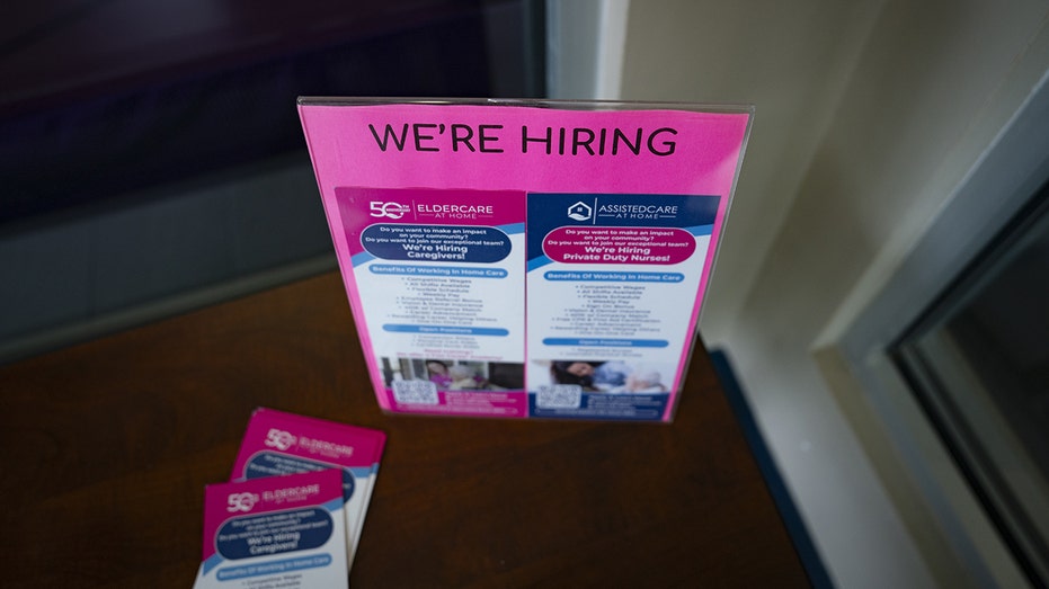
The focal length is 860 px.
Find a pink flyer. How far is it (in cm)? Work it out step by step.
Location: (525, 247)
Opposite edges: (332, 233), (711, 260)
Apparent size = √((711 − 332)² + (260 − 233)²) = 380 px
Actual size ≈ 21.4 cm
Depth = focal length × actual size ÷ apparent size = 860 × 21.4 ÷ 380 = 48.4 cm
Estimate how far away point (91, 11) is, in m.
0.67
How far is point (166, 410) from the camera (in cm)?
61.6
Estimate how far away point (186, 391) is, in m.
0.63
